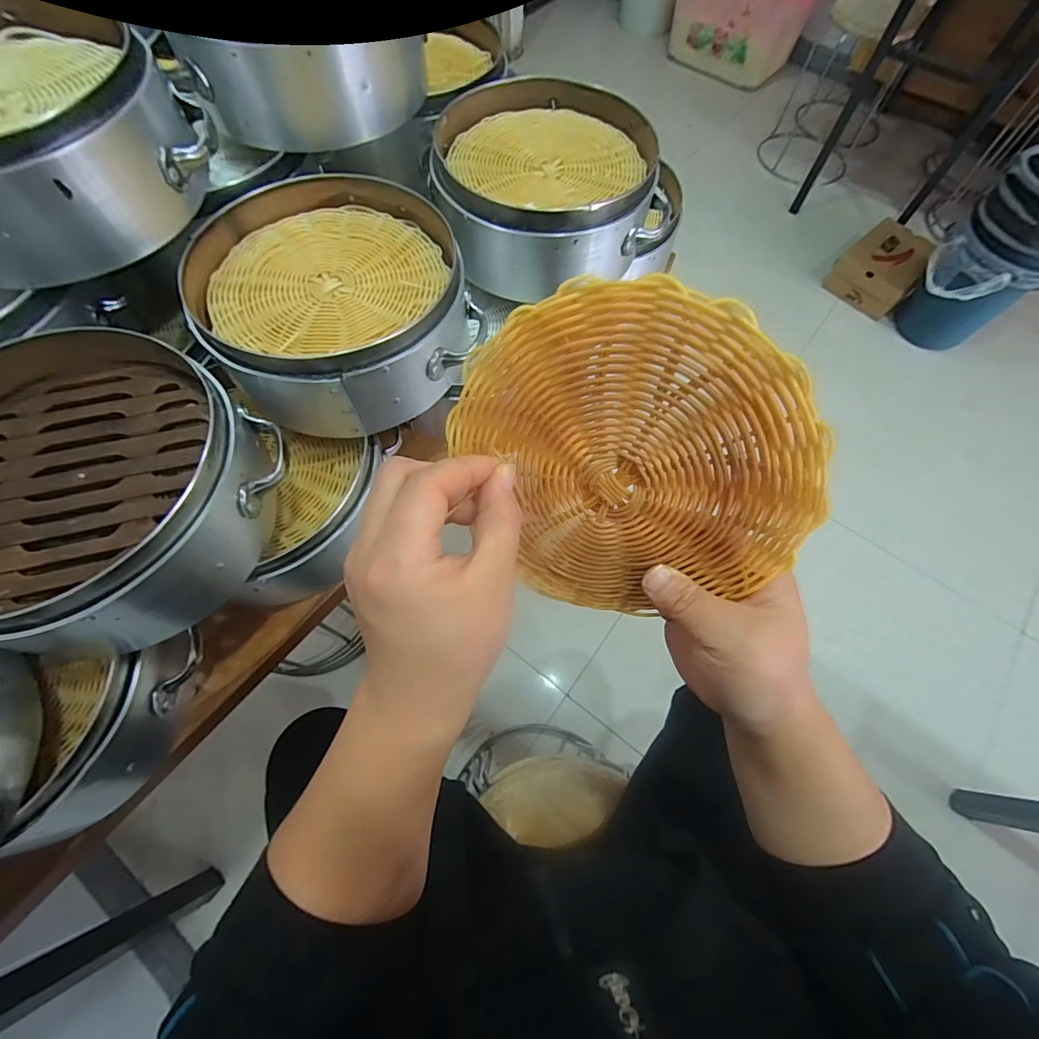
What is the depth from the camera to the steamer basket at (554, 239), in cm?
43.2
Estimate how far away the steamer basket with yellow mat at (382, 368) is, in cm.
38.0
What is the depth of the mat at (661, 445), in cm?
21.8
